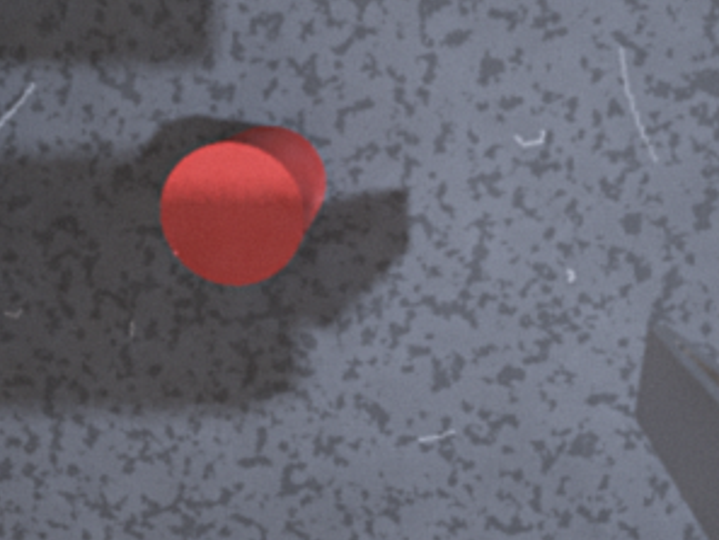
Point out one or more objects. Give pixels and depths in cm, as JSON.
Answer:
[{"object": "cylinder", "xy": [243, 204], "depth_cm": 12.4}]

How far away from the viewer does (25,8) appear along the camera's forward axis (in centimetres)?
15.1

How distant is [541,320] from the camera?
0.171m

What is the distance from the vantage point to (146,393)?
0.187 m

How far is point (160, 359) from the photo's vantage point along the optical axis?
183 millimetres

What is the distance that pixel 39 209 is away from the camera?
16.9cm

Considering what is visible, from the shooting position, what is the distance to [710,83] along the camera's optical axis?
0.147 m

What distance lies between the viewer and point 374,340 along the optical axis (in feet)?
0.579

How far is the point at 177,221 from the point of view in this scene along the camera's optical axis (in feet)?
0.413

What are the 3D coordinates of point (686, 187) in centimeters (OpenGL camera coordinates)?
(8.7, 2.3, -15.7)
